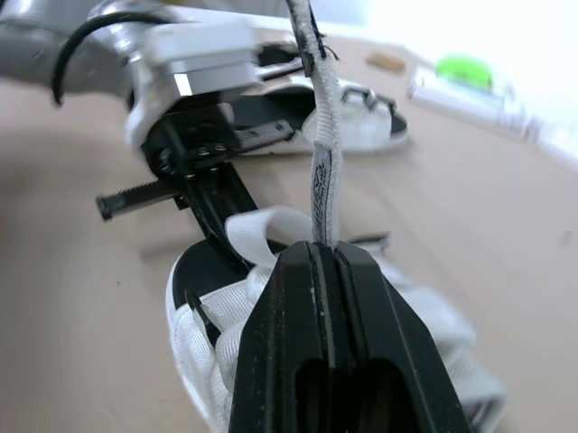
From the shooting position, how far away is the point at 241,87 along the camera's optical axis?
0.532ft

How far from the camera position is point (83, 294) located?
18.8 cm

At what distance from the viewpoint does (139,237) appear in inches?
8.94

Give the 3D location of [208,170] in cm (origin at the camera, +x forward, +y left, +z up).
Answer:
(20.2, 4.7, 2.8)

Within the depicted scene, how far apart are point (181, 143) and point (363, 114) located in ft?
0.657

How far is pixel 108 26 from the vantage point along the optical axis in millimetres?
189

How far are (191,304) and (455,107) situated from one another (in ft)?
1.693

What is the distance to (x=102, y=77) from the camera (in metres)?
0.219

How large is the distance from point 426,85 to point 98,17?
1.492ft

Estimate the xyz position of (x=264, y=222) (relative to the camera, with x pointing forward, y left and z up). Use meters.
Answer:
(0.157, 0.012, -0.001)

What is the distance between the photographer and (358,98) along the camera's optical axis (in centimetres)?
33.1

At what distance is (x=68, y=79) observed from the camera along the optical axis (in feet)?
0.710

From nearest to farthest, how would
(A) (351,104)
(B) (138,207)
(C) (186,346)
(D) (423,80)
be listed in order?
(C) (186,346)
(B) (138,207)
(A) (351,104)
(D) (423,80)

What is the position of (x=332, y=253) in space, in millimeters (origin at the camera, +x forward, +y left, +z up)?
(82, -10, -8)

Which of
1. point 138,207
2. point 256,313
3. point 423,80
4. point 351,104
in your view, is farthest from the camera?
point 423,80

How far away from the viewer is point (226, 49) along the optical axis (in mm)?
150

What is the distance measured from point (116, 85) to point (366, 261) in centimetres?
21.8

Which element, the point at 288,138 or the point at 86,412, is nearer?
the point at 86,412

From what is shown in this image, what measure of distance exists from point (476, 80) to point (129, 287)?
0.587 metres

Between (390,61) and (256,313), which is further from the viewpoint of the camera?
(390,61)

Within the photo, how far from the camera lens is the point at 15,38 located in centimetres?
19.5

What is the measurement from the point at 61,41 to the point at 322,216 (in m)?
0.204
